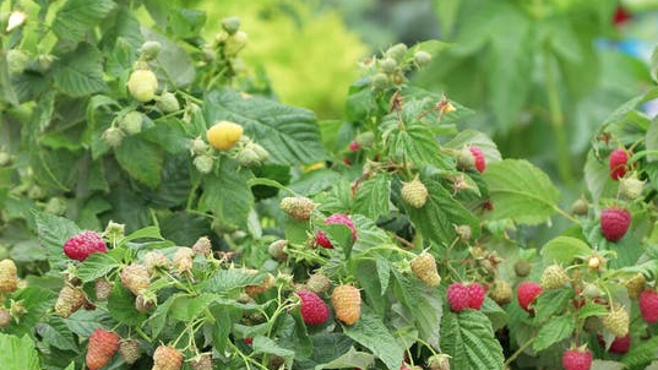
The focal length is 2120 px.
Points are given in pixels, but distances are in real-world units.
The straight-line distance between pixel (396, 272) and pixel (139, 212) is 1 ft.
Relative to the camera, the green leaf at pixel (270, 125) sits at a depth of 5 ft.
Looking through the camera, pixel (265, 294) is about 5 ft away.
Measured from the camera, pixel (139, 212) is 5 ft away.
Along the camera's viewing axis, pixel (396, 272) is 5 ft out.
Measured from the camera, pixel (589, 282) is 5 ft away.
